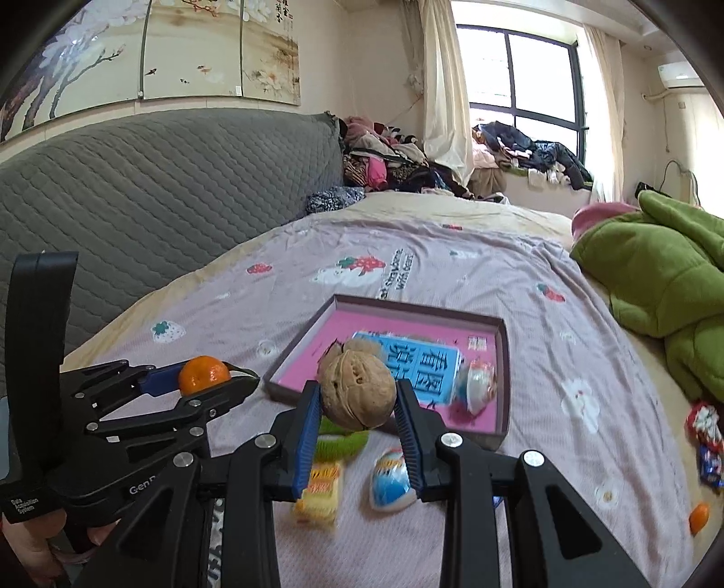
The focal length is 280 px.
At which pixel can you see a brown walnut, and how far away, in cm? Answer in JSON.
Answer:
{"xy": [358, 390], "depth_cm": 10.4}

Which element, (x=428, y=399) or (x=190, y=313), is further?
(x=190, y=313)

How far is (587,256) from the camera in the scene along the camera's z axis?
1.838 ft

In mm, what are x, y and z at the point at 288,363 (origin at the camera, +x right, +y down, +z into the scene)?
(-102, 67, 388)

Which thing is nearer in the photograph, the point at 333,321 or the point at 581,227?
the point at 333,321

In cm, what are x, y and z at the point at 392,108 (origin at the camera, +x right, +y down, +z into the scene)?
(31.6, -198.9, 209.5)

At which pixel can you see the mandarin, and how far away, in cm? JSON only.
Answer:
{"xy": [204, 373], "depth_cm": 15.6}

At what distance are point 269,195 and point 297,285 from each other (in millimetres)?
718

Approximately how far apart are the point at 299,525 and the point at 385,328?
0.327 m

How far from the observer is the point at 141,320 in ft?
1.640

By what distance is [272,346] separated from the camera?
425mm

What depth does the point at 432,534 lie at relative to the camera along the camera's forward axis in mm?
185

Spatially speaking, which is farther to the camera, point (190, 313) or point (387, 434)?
point (190, 313)

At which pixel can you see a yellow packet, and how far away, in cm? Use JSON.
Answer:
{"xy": [319, 491], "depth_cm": 20.8}

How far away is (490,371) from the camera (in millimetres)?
293

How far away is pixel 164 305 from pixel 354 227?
651mm

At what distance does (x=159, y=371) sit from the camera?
5.96 inches

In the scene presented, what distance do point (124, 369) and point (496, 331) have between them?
1.566 feet

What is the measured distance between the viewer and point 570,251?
617 millimetres

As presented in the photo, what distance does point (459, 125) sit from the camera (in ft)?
6.206
